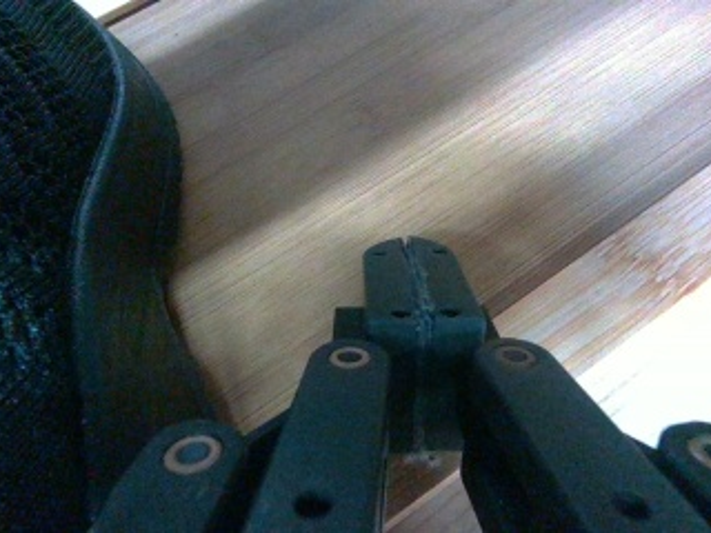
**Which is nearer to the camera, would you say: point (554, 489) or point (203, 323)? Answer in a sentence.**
It looks like point (554, 489) is nearer.

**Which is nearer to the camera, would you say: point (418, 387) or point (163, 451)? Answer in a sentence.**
It looks like point (163, 451) is nearer.

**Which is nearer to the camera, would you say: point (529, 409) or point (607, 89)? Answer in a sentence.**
It looks like point (529, 409) is nearer.

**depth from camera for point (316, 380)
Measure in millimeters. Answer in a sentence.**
It's roughly 67 mm from the lens.

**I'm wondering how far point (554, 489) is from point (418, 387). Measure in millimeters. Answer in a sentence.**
I get 32 mm.

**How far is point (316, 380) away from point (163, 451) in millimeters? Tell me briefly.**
About 21 mm apart.

